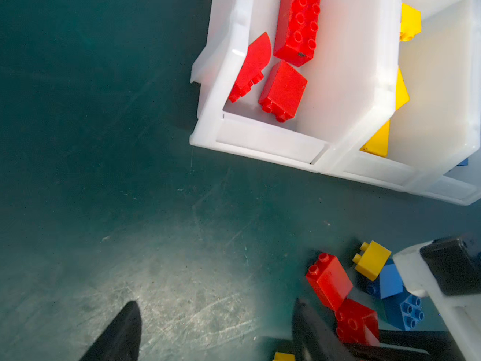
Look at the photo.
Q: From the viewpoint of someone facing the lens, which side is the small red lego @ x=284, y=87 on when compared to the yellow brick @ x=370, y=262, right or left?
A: right
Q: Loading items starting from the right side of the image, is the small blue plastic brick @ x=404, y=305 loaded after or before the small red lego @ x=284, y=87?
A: before
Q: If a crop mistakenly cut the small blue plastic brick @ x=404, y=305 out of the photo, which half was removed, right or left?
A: right
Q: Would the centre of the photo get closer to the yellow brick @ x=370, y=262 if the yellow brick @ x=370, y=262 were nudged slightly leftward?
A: yes
